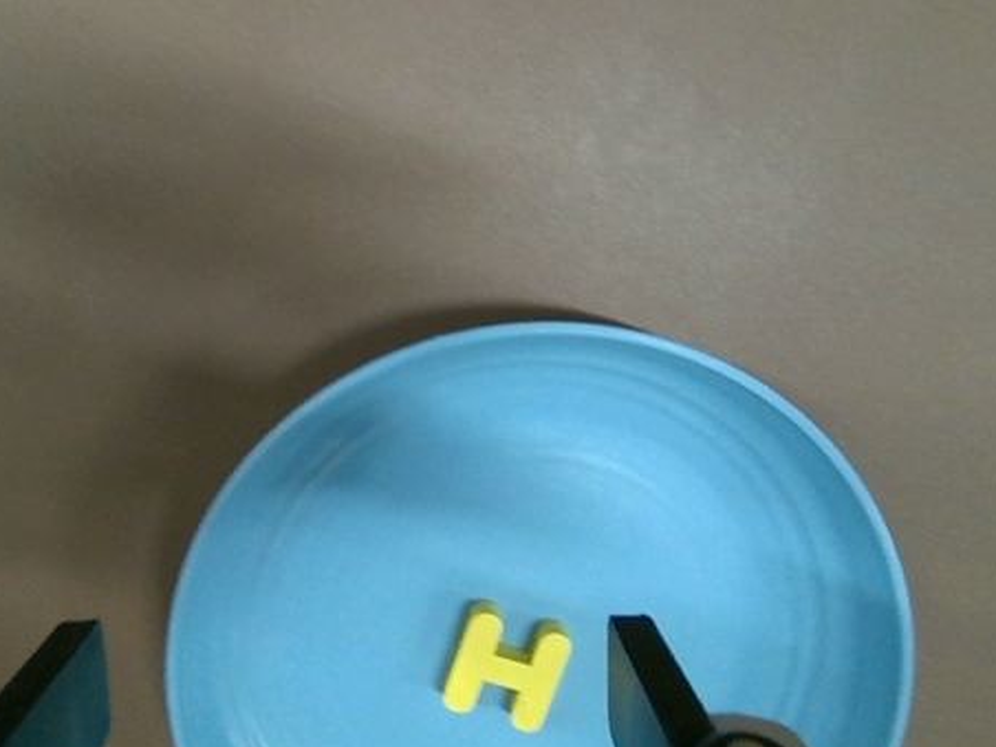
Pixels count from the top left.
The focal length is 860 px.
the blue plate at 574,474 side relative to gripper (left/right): Right.
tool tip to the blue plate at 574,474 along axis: 7.2 centimeters.
